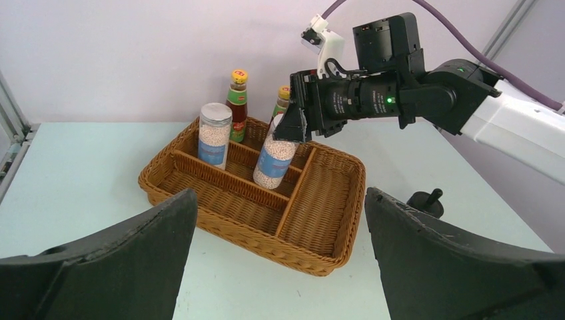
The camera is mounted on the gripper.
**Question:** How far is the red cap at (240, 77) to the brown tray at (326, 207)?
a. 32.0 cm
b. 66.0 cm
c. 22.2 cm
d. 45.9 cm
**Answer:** a

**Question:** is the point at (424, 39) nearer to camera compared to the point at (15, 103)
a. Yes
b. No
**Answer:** b

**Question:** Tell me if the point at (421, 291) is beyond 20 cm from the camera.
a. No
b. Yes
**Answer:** a

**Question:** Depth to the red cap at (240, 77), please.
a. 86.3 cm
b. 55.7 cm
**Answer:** b

